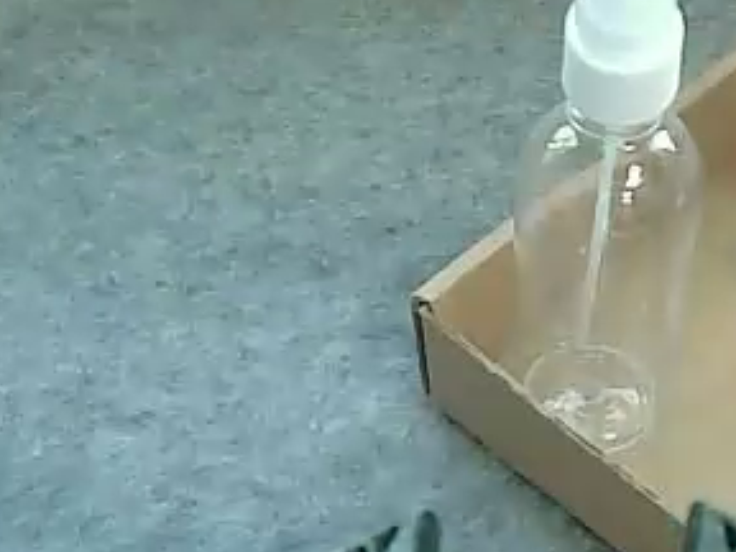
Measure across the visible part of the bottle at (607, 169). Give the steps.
True span ≈ 4.0 cm
Opposite edges: (525, 158), (702, 183)
Span in the image = √((702 − 525)² + (183 − 158)²) = 179 px
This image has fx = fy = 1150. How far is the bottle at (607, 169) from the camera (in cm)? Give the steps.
Depth = focal length × true span ÷ span in the image = 1150 × 4.0 ÷ 179 = 25.7 cm
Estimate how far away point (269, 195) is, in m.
0.370
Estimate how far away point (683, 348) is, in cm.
32.0
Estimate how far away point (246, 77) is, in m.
0.409
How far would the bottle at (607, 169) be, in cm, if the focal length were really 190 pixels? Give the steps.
Depth = focal length × true span ÷ span in the image = 190 × 4.0 ÷ 179 = 4.2 cm
